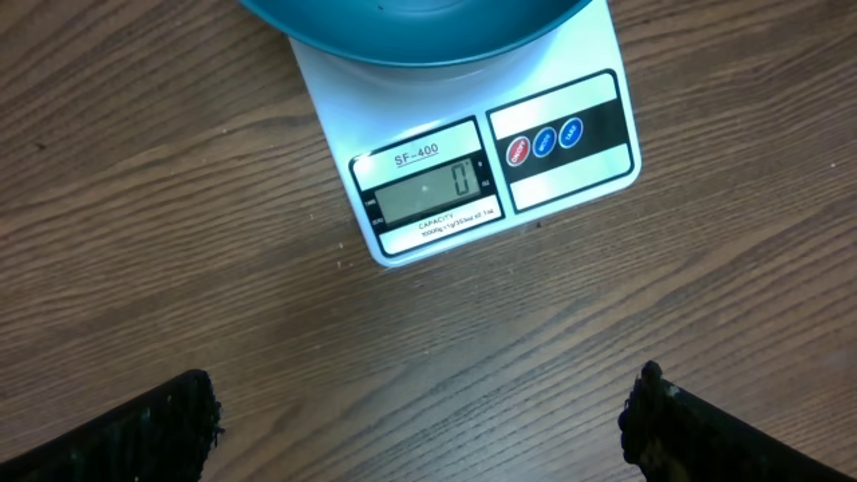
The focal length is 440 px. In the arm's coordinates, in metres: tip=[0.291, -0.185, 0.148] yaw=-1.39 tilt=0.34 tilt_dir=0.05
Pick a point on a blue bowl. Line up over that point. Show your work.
Blue bowl: pixel (384, 32)
Where the gripper would land: (416, 268)
Offset right in the image ≈ -0.016 m
Offset up in the image ≈ 0.115 m
Image right, in the arm's axes = (cos(yaw), sin(yaw)) = (cos(-1.39), sin(-1.39)) = (0.180, -0.984)
Image up, in the arm's axes = (-sin(yaw), cos(yaw)) = (0.984, 0.180)
Move = offset right * image right + offset up * image up = -0.016 * (0.180, -0.984) + 0.115 * (0.984, 0.180) = (0.110, 0.036) m
Goal = tip + move = (0.291, -0.185) + (0.110, 0.036) = (0.401, -0.149) m
Distance to move = sqrt(0.110^2 + 0.036^2) = 0.116 m
Lined up before the move (within 0.02 m)? 0.116 >= 0.02, so no
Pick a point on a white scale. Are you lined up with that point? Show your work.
White scale: pixel (480, 145)
Where the gripper would land: (416, 268)
Offset right in the image ≈ 0.032 m
Offset up in the image ≈ 0.067 m
Image right, in the arm's axes = (cos(yaw), sin(yaw)) = (cos(-1.39), sin(-1.39)) = (0.180, -0.984)
Image up, in the arm's axes = (-sin(yaw), cos(yaw)) = (0.984, 0.180)
Move = offset right * image right + offset up * image up = 0.032 * (0.180, -0.984) + 0.067 * (0.984, 0.180) = (0.072, -0.019) m
Goal = tip + move = (0.291, -0.185) + (0.072, -0.019) = (0.363, -0.204) m
Distance to move = sqrt(0.072^2 + (-0.019)^2) = 0.074 m
Lined up (within 0.02 m)? 0.074 >= 0.02, so no
